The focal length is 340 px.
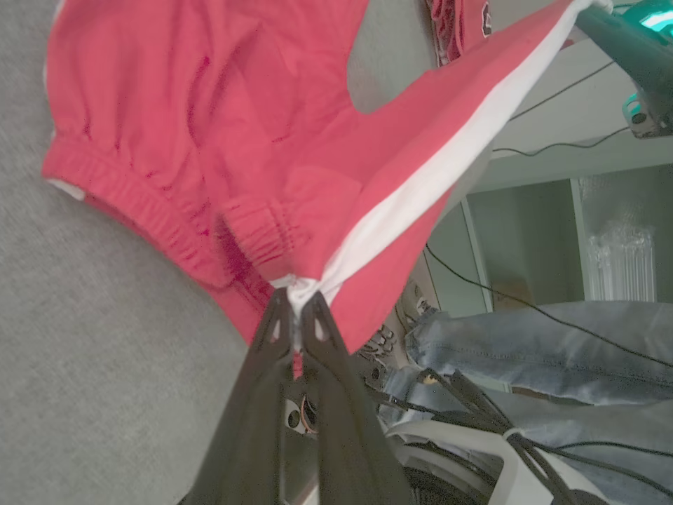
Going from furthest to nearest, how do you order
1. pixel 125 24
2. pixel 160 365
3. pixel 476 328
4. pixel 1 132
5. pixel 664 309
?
pixel 476 328, pixel 664 309, pixel 160 365, pixel 125 24, pixel 1 132

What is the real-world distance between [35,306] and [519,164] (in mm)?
1024

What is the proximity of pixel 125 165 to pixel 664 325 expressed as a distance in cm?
86.0

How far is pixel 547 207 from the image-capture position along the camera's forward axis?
103.4cm

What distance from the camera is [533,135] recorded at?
36.33 inches

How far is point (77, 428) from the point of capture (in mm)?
147

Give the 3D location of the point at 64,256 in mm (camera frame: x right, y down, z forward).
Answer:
(-123, 1, 141)

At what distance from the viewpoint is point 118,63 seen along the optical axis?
146 mm

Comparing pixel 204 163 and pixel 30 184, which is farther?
pixel 204 163

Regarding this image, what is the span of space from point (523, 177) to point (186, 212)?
0.936m

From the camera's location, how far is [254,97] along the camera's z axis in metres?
0.213

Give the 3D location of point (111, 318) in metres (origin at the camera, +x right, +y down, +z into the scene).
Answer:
(-0.112, 0.033, 0.157)

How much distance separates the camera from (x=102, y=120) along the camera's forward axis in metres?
0.138

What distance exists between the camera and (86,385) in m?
0.149

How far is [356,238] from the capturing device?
0.396ft

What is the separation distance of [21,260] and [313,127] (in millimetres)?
187

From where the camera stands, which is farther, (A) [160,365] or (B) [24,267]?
(A) [160,365]

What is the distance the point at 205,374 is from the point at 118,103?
0.155 meters

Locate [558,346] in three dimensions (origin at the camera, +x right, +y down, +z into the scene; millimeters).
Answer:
(464, 197, 754)

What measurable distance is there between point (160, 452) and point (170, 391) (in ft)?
0.127

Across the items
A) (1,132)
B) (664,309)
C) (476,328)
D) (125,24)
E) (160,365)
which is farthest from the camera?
(476,328)

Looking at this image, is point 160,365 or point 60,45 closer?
point 60,45

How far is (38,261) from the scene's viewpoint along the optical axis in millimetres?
133
